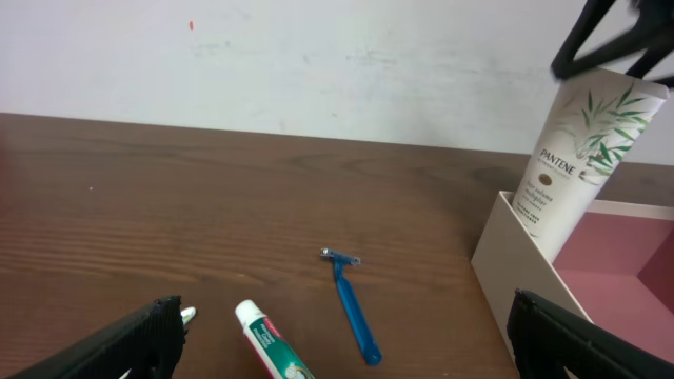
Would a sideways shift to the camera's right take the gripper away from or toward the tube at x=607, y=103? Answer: toward
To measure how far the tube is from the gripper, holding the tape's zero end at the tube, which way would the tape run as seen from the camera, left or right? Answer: left
